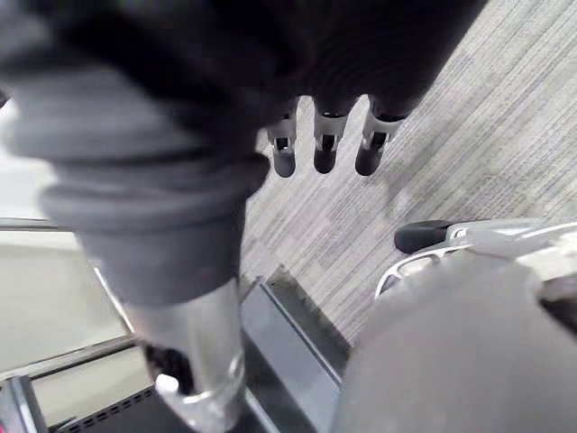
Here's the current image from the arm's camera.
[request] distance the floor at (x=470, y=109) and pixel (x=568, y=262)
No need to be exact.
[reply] 23 in
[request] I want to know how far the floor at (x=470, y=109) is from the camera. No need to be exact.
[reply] 21 in
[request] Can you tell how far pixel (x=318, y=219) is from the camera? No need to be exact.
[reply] 27 in
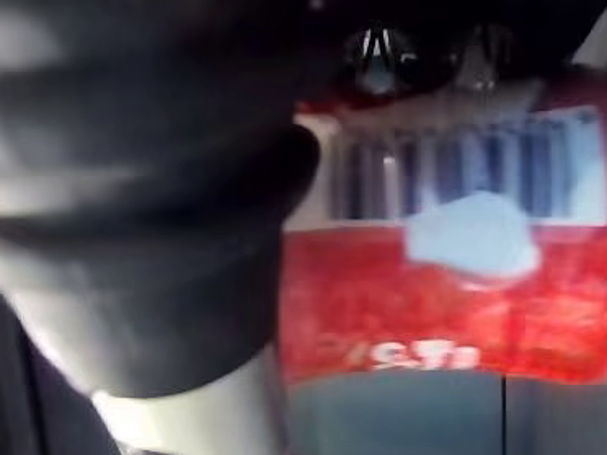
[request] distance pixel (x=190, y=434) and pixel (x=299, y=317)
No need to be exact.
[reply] 1 in
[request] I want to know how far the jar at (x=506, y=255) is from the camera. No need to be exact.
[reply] 3 in
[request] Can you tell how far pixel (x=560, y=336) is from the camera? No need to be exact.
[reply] 3 in
